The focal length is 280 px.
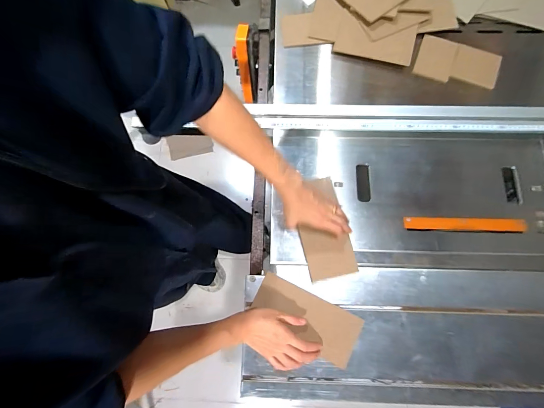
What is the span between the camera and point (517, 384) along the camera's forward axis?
53.9cm

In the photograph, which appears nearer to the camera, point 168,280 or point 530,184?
point 168,280

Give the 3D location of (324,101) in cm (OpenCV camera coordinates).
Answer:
(12.2, -23.9, 65.7)

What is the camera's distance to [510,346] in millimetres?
558

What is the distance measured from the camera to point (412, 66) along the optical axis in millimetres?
704

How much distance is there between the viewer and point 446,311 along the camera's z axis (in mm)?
571

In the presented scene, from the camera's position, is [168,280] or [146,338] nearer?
[146,338]

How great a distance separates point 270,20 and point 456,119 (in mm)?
573

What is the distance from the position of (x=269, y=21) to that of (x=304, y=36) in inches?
6.60

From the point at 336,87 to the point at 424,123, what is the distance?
224 mm

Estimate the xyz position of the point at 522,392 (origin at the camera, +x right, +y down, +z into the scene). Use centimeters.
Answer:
(46.9, 35.3, 53.0)

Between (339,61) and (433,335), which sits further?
(339,61)

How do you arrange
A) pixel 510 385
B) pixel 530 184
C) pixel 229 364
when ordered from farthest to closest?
pixel 229 364 → pixel 530 184 → pixel 510 385

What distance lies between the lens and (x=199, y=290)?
1.25 m

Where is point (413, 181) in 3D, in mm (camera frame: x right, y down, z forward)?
(320, -51, 640)

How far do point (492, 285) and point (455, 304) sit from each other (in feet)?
0.29

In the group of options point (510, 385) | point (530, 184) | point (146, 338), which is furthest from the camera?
point (530, 184)

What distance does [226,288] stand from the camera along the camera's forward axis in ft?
4.15

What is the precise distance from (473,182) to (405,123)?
0.21 m

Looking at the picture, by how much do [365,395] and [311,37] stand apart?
81.2 centimetres

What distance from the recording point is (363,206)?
627 mm

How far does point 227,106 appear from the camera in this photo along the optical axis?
365mm

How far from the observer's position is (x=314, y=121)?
2.069 feet
